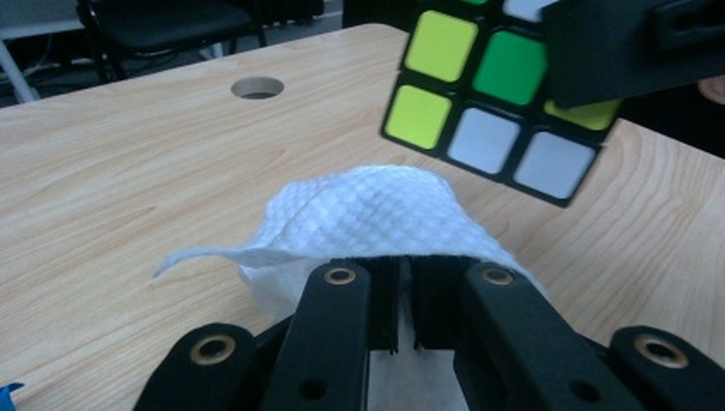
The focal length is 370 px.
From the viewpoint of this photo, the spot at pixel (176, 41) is 92 centimetres away.
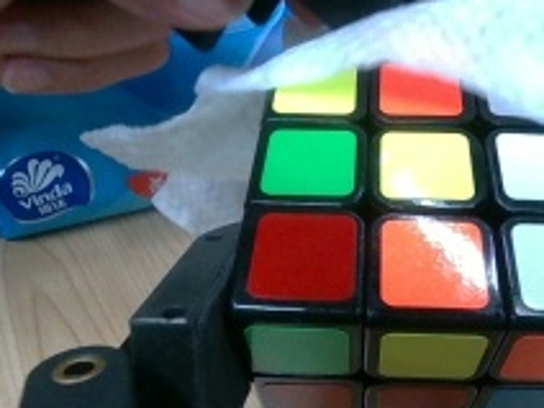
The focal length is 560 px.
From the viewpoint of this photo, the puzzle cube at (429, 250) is 7 centimetres away.
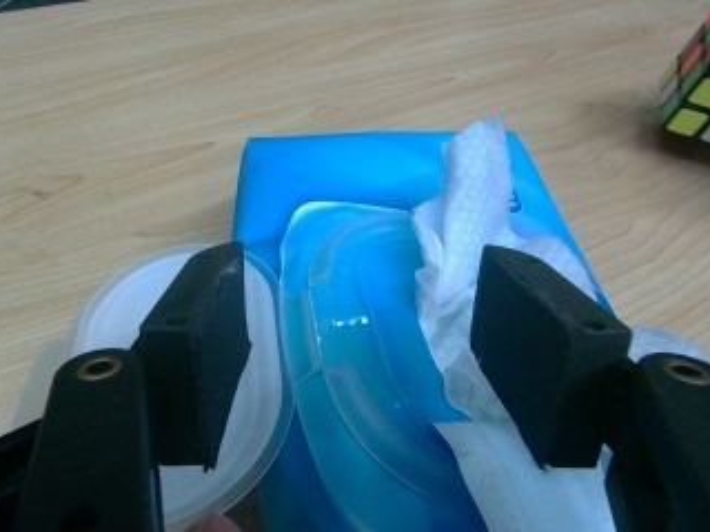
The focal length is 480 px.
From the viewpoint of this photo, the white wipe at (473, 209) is 15 centimetres away.
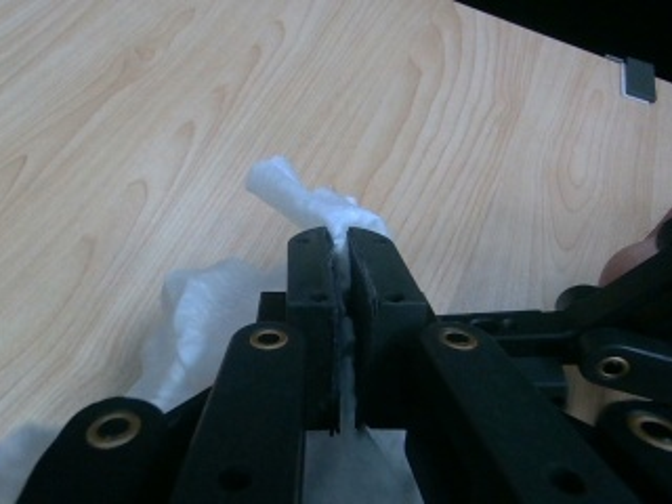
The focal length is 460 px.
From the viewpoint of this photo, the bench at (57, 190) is 22 centimetres away.
